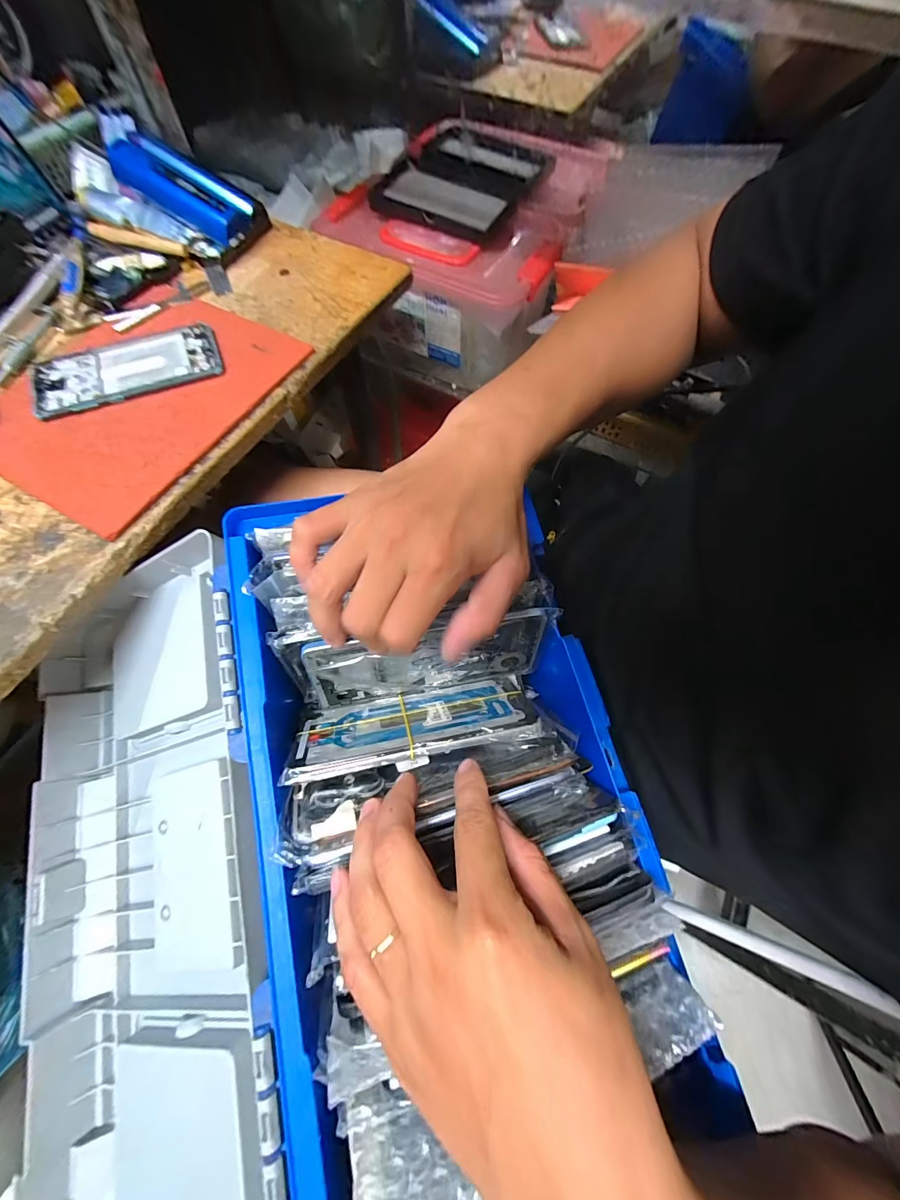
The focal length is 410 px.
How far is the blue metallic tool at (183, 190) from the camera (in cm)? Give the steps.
Edge pixels: (111, 144), (249, 230)
Actual size parallel to the image plane ≈ 17.5 cm
Size in pixels = √((249 − 111)² + (230 − 144)²) = 163 px
Distance = focal length × actual size ÷ size in pixels = 410 × 17.5 ÷ 163 = 44.0 cm
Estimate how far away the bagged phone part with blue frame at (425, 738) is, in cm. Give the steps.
Edge pixels: (286, 764), (537, 714)
Actual size parallel to the image plane ≈ 17.7 cm
Size in pixels = √((537 − 286)² + (764 − 714)²) = 256 px
Distance = focal length × actual size ÷ size in pixels = 410 × 17.7 ÷ 256 = 28.3 cm
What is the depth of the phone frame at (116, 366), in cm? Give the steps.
Edge pixels: (32, 393), (218, 347)
Actual size parallel to the image plane ≈ 17.6 cm
Size in pixels = √((218 − 32)² + (393 − 347)²) = 192 px
Distance = focal length × actual size ÷ size in pixels = 410 × 17.6 ÷ 192 = 37.6 cm
